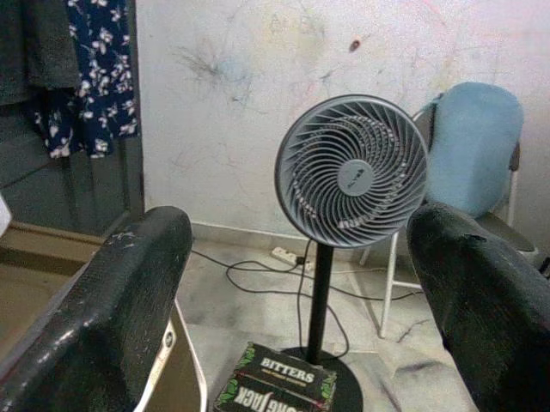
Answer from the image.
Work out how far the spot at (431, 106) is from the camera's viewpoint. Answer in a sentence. The spot at (431, 106) lies at roughly 1180 mm from the camera.
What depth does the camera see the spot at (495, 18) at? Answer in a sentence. The spot at (495, 18) lies at roughly 1102 mm from the camera.
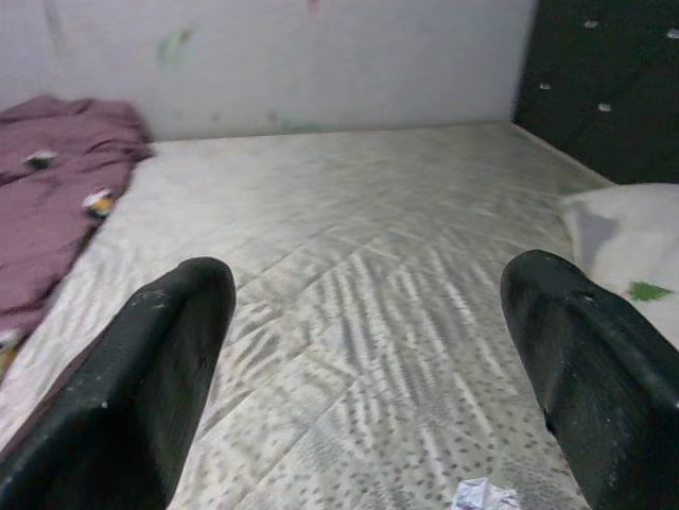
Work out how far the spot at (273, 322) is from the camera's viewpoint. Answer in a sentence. The spot at (273, 322) lies at roughly 689 mm from the camera.
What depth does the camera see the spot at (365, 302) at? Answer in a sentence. The spot at (365, 302) lies at roughly 729 mm from the camera.
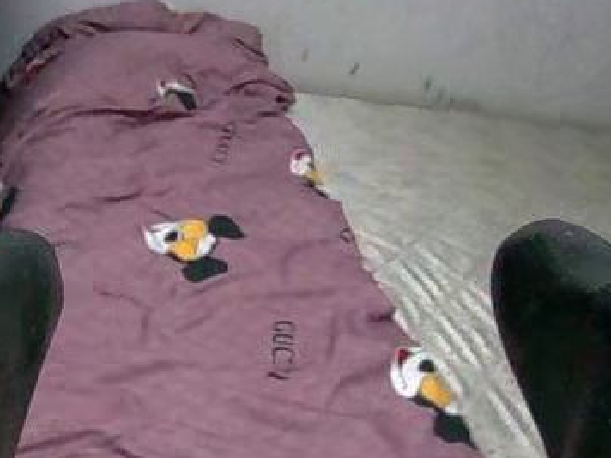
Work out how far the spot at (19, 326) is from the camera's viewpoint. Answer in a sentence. The spot at (19, 326) lies at roughly 85 mm from the camera.
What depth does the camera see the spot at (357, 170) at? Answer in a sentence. The spot at (357, 170) lies at roughly 1198 mm from the camera.
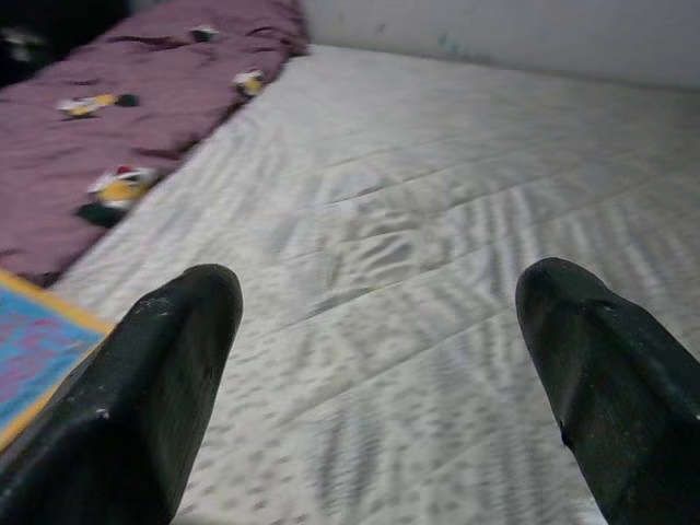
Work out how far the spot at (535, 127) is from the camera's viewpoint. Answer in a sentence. The spot at (535, 127) lies at roughly 943 mm from the camera.
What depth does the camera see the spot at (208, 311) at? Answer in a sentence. The spot at (208, 311) lies at roughly 82 mm from the camera.
